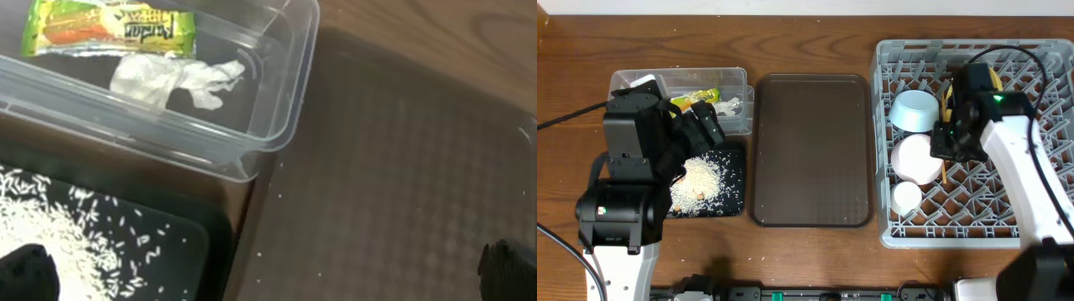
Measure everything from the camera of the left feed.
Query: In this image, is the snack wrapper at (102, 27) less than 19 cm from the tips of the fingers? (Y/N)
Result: N
